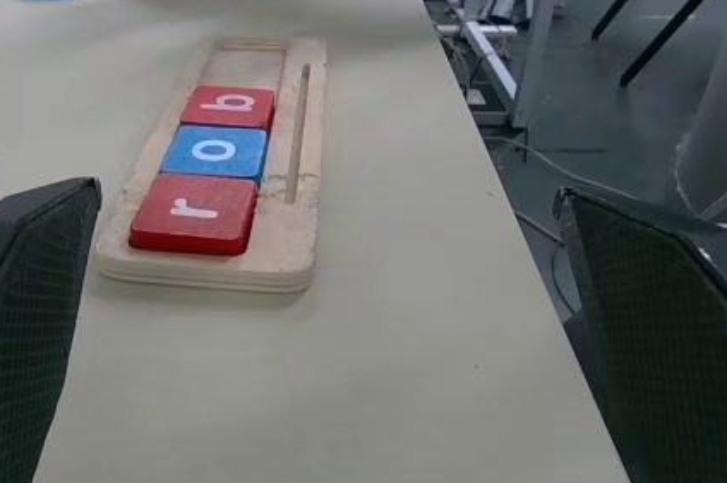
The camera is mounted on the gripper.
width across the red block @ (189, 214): 0.03 meters
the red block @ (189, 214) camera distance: 0.18 meters
